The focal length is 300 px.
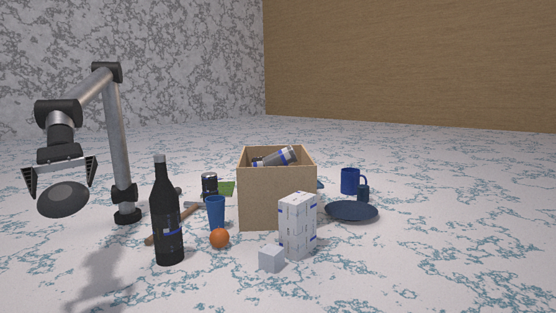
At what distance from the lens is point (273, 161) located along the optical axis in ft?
3.611

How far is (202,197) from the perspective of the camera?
1337mm

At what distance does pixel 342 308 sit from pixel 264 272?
222 millimetres

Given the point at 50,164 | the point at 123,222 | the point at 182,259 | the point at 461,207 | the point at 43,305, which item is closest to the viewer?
the point at 50,164

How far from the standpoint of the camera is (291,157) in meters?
1.099

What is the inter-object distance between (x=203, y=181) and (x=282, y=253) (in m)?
0.573

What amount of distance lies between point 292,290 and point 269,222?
31.8 centimetres

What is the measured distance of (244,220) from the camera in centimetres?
100.5

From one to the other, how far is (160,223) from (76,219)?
57.1 centimetres

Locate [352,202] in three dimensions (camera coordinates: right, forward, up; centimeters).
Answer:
(29.8, 120.7, -18.2)

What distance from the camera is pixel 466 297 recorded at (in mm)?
680

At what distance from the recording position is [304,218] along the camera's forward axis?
835 mm

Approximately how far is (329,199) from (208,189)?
20.20 inches

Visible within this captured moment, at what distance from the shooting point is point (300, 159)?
1353 mm

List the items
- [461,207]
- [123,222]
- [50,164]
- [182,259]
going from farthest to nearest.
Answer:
[461,207] > [123,222] > [182,259] > [50,164]

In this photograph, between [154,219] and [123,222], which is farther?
[123,222]

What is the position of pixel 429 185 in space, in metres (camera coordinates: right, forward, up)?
(0.720, 1.445, -0.137)

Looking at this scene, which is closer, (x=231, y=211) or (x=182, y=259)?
(x=182, y=259)

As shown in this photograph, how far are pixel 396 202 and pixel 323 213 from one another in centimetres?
32.6

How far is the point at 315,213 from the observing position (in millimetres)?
881

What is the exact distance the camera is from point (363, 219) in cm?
105.2

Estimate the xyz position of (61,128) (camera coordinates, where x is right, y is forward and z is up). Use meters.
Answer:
(-0.472, 0.662, 0.062)
